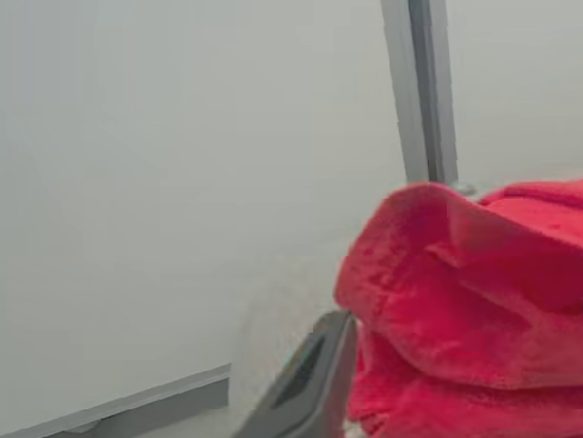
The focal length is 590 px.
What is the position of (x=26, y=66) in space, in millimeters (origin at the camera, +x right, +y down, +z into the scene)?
(-227, -134, 607)

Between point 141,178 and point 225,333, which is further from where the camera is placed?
point 225,333

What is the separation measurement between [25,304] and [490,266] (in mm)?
656

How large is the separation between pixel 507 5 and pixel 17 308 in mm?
621

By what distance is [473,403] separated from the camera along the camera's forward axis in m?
0.167

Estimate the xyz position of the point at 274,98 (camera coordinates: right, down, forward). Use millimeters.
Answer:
(-16, -125, 654)

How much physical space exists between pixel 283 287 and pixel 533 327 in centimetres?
28.3

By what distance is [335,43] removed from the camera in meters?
0.639

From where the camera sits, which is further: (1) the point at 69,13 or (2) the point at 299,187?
(2) the point at 299,187

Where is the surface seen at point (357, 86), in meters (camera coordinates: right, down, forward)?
(0.072, -0.144, 0.663)

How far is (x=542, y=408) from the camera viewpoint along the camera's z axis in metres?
0.158

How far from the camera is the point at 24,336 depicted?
0.729m

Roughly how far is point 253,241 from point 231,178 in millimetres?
83

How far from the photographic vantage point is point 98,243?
27.32 inches

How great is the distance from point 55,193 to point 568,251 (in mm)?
607

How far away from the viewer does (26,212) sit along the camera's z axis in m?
0.668

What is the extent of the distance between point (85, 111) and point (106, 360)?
29.5 centimetres

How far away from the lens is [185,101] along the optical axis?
2.107 ft

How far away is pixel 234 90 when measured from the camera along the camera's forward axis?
0.646 metres

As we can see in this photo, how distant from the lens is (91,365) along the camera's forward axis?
76.0 cm
